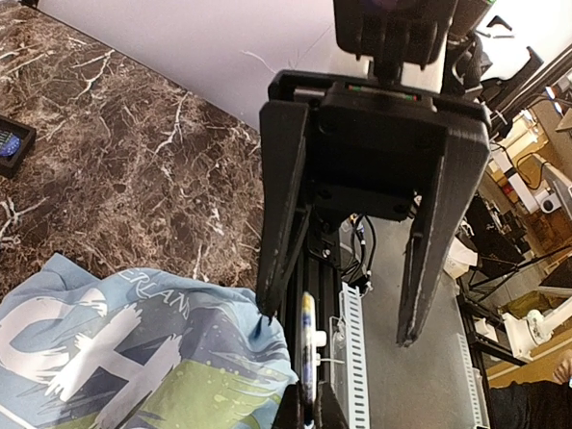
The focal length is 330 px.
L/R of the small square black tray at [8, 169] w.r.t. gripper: Left
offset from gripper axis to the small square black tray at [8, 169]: Left: 30.9 cm, then up: 3.6 cm
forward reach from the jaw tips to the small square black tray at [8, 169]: 19.7 cm
